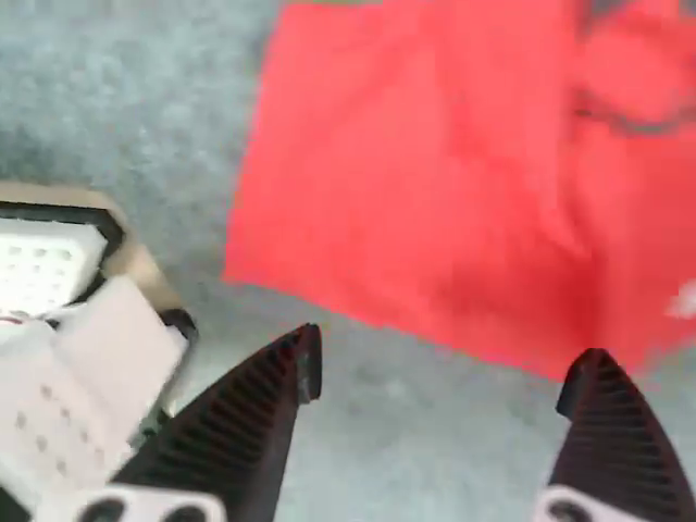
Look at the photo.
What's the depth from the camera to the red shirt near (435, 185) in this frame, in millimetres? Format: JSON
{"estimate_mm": 185}
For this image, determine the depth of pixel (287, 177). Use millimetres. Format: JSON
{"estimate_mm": 190}
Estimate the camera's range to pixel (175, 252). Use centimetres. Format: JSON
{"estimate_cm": 20.9}
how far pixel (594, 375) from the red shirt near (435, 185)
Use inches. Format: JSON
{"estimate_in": 3.8}
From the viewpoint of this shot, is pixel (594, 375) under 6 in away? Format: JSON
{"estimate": true}
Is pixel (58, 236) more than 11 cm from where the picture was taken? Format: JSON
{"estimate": true}
